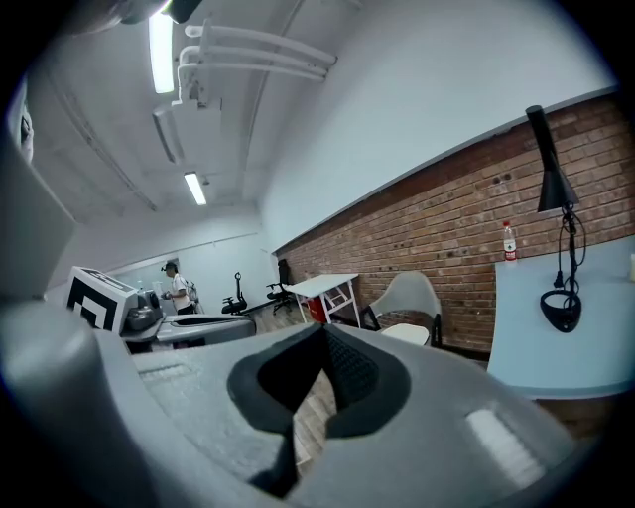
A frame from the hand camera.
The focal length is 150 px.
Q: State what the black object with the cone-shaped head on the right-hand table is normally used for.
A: It is a desk lamp, normally used to light up a work surface.
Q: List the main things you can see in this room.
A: There are tables, chairs, a desk lamp, a bottle, a brick wall, ceiling lights, a person and a black-and-white patterned box.
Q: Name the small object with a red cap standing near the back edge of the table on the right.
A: It is a plastic bottle.
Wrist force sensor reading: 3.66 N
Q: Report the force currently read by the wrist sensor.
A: 3.66 N
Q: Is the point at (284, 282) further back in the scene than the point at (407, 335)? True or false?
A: true
